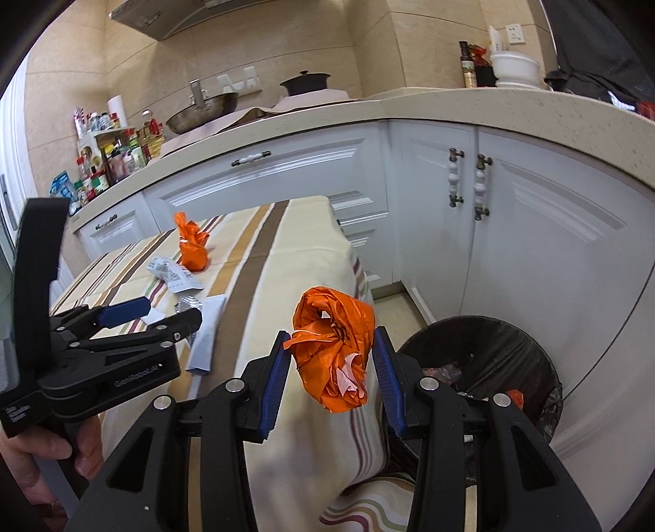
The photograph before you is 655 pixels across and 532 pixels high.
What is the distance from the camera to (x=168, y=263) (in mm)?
263

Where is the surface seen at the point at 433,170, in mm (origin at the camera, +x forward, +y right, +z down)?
(507, 235, -241)

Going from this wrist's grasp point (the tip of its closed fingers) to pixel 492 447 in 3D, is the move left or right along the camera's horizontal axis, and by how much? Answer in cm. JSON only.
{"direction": "right", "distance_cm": 4.6}

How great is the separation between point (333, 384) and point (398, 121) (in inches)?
27.49

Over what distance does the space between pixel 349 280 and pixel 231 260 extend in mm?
154

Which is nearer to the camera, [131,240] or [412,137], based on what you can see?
[412,137]

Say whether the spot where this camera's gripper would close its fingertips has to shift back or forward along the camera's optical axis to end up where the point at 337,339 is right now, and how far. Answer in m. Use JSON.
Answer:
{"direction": "back", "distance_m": 0.022}

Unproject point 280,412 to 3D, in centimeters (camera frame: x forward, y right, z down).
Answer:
(13.5, -3.1, 8.3)

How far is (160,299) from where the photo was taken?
0.852ft

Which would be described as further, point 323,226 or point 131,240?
point 131,240

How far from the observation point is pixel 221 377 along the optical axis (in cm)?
16.0

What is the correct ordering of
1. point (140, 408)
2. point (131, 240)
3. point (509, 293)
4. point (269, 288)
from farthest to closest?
point (131, 240) > point (509, 293) > point (269, 288) > point (140, 408)

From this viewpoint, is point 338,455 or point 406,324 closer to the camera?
point 338,455

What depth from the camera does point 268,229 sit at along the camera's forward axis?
0.36 metres

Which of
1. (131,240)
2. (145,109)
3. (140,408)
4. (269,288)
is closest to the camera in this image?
(140,408)

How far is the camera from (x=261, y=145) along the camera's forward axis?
62.8cm

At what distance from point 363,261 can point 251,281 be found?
2.313ft

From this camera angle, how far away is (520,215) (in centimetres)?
29.2

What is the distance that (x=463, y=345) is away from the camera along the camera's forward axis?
15.50 inches

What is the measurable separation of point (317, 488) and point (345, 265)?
0.22 metres

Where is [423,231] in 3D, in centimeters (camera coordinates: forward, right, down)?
(67.0, 26.1, -12.5)

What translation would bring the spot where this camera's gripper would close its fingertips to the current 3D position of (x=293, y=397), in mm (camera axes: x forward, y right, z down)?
(13, -25, 39)

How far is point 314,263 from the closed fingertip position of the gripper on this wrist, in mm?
143

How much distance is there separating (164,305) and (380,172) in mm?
706

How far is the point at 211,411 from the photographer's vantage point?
0.06 meters

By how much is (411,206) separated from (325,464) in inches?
27.93

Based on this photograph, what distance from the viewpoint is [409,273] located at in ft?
2.91
